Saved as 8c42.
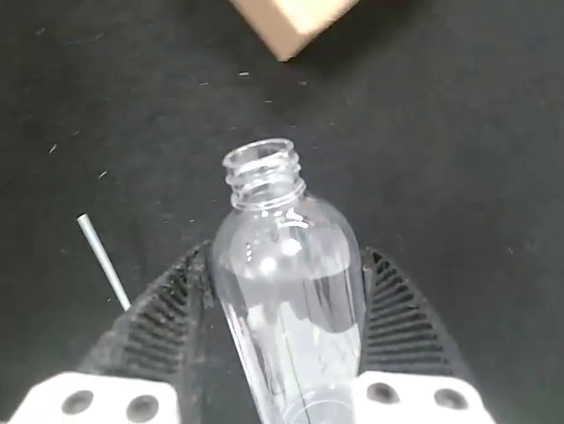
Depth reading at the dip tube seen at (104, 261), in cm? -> approx. 22.6 cm
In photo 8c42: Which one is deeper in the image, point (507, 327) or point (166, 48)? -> point (507, 327)
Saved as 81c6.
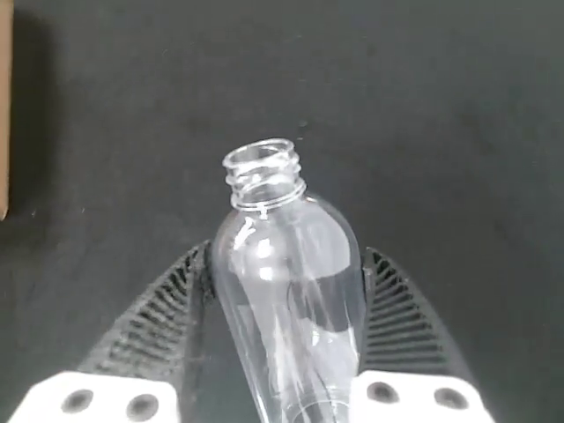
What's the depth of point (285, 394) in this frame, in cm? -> approx. 12.3 cm
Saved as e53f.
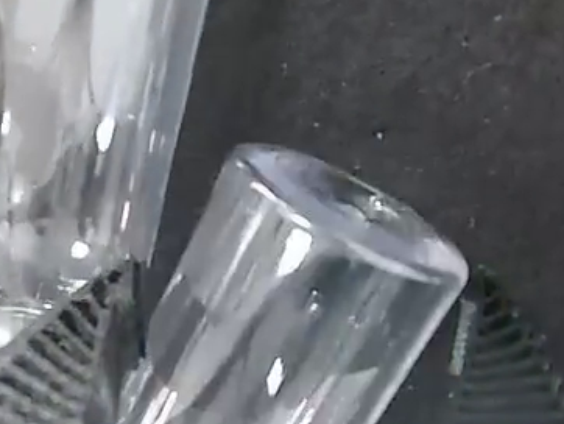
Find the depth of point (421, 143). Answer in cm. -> approx. 13.3 cm
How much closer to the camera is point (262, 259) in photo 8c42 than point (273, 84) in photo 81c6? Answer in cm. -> 16.9 cm
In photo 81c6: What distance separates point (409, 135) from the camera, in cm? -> approx. 27.8 cm
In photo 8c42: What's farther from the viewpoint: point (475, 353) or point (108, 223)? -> point (475, 353)
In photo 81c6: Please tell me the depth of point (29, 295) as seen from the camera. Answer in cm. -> approx. 24.7 cm
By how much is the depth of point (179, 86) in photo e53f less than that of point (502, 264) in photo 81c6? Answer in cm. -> 12.3 cm
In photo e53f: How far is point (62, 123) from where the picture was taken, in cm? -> approx. 13.8 cm
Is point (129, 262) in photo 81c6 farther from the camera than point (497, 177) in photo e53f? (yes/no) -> yes
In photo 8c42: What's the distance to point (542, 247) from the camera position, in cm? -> approx. 27.5 cm
